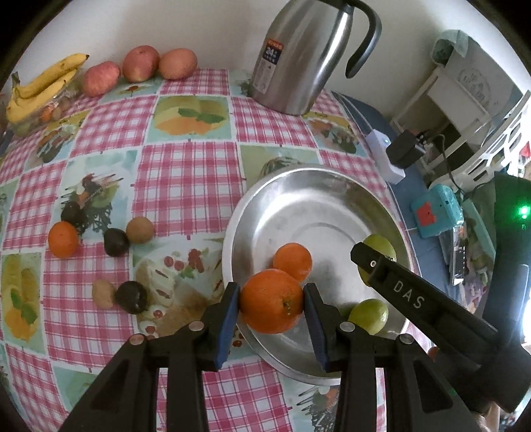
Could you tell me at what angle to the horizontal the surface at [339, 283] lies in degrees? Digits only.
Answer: 2
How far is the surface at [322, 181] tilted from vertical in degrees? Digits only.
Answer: 32
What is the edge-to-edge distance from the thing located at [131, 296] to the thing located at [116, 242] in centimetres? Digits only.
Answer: 2.7
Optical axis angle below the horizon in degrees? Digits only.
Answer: 59
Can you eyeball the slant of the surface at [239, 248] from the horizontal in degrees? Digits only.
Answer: 55
